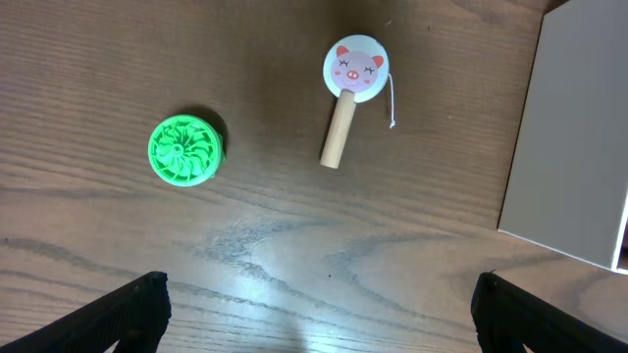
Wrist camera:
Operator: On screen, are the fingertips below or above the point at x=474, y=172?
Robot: Below.
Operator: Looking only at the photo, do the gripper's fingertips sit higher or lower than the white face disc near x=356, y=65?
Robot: Lower.
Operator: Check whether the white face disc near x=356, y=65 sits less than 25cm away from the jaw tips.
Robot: Yes.
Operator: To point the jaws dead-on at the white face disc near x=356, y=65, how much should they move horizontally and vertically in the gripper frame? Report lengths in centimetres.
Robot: Right: 3.0cm, then up: 4.3cm.
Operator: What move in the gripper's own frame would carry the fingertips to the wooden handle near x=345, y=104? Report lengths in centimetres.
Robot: Right: 2.2cm, then up: 1.6cm, then forward: 16.8cm.
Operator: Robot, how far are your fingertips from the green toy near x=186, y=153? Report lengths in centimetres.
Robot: 16.9cm.
